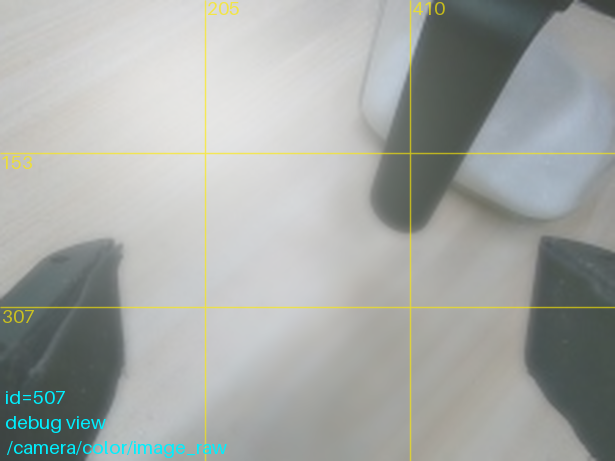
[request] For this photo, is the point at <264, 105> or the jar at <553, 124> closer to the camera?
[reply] jar at <553, 124>
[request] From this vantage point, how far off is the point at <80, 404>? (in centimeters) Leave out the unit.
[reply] 7.9
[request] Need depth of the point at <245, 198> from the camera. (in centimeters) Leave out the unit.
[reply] 16.6
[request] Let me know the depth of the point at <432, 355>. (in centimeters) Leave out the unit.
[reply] 14.6
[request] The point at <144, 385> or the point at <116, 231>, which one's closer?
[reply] point at <144, 385>
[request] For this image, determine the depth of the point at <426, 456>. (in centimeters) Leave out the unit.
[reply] 13.2
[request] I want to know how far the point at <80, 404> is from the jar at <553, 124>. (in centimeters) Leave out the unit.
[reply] 11.9
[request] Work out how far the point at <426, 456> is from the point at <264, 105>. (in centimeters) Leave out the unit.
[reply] 11.1
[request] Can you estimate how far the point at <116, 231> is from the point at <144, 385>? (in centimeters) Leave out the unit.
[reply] 4.3
